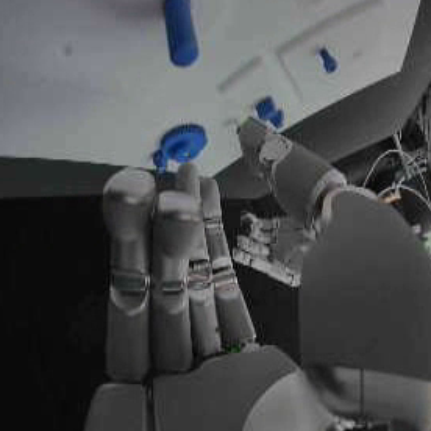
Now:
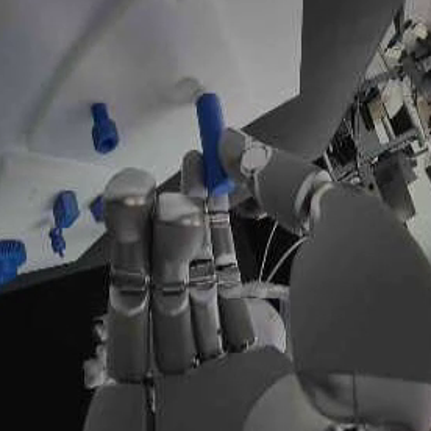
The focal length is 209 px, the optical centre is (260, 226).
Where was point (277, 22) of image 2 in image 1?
[401, 30]
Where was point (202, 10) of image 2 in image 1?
[377, 21]
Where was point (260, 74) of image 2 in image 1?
[385, 55]
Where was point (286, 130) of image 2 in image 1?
[384, 97]
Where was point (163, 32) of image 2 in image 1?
[362, 26]
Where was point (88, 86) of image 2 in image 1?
[325, 38]
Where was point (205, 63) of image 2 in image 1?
[367, 44]
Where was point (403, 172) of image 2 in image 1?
out of view
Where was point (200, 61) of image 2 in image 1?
[366, 43]
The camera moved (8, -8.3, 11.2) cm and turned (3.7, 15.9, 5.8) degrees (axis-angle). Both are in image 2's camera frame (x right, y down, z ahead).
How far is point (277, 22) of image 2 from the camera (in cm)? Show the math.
In image 1: (401, 30)
Lens distortion: too large to triangulate
Depth: about 10.1 cm
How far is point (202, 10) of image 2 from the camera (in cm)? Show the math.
In image 1: (377, 21)
Lens distortion: too large to triangulate
Depth: about 7.4 cm
